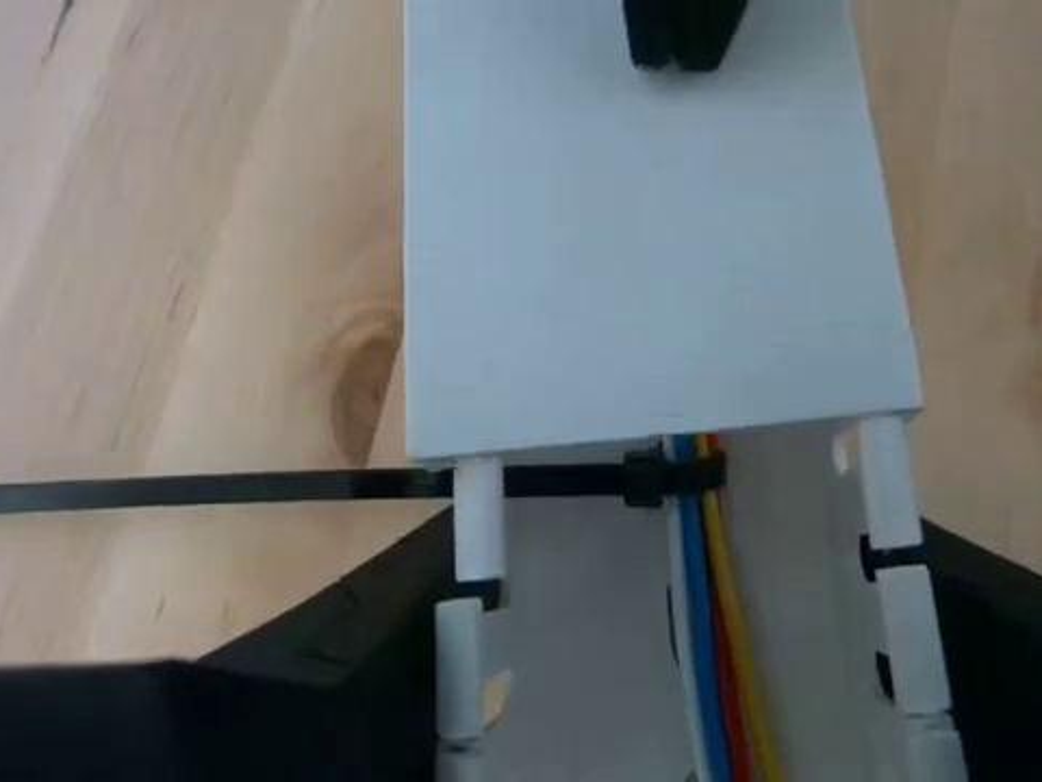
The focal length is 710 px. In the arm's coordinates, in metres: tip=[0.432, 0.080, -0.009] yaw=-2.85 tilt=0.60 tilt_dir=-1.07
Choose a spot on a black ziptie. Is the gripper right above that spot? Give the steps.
Black ziptie: pixel (179, 489)
Going straight down, the gripper lands at: (685, 521)
Gap right in the picture ≈ -0.085 m
Gap up in the picture ≈ 0.006 m
Picture right, in the arm's axes = (cos(yaw), sin(yaw)) = (cos(-2.85), sin(-2.85)) = (-0.958, -0.287)
Picture up, in the arm's axes = (-sin(yaw), cos(yaw)) = (0.287, -0.958)
Move = gap right × picture right + gap up × picture up = -0.085 × (-0.958, -0.287) + 0.006 × (0.287, -0.958) = (0.083, 0.019) m
Goal = tip + move = (0.432, 0.080) + (0.083, 0.019) = (0.515, 0.099) m
Length of the move = √(0.083² + 0.019²) = 0.085 m
Lined up (within 0.02 m)? 0.085 ≥ 0.02, so no
